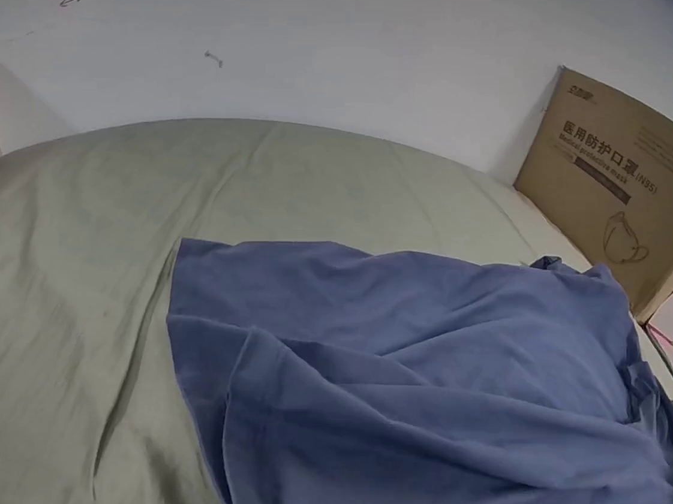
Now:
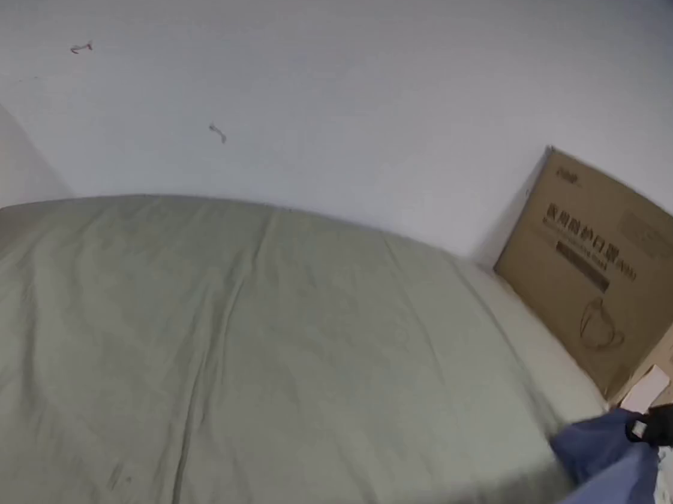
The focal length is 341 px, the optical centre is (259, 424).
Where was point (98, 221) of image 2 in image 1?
[99, 146]
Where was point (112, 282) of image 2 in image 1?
[109, 183]
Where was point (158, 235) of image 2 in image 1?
[156, 147]
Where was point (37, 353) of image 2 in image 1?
[36, 239]
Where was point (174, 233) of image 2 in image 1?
[172, 145]
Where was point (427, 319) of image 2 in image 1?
[431, 205]
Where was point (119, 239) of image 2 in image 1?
[118, 154]
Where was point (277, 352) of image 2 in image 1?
[264, 216]
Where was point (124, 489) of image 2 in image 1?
[99, 318]
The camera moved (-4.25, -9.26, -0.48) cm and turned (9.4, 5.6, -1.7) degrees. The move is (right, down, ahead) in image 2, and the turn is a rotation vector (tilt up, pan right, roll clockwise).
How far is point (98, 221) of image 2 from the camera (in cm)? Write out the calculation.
Match in image 1: (99, 146)
Lens distortion: too large to triangulate
Depth ≈ 55.4 cm
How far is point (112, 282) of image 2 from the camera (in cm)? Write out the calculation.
Match in image 1: (109, 183)
Lens distortion: too large to triangulate
Depth ≈ 40.3 cm
